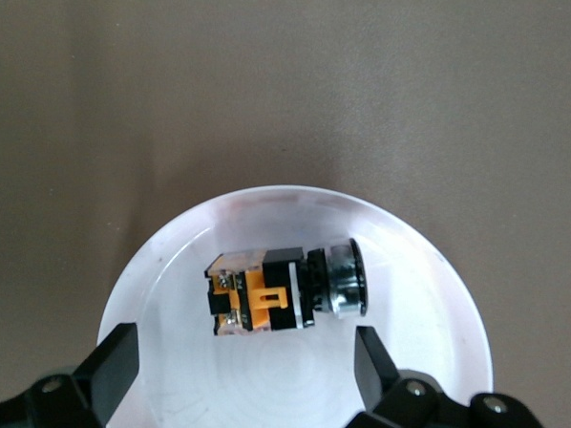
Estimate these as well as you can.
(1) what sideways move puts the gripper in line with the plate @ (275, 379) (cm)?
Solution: 1.1 cm right
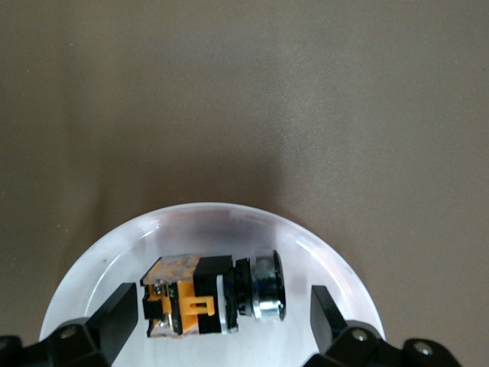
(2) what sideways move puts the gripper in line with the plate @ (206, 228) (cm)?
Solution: 1.1 cm left
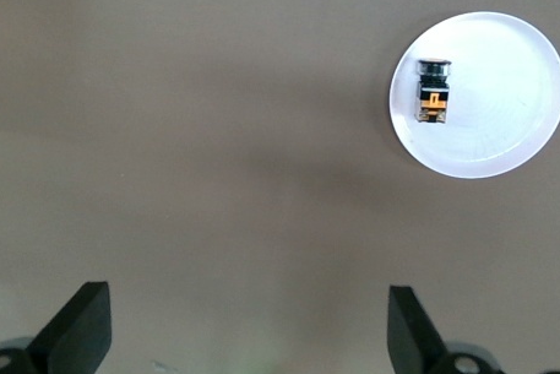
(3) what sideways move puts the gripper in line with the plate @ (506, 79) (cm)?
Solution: 25.8 cm right
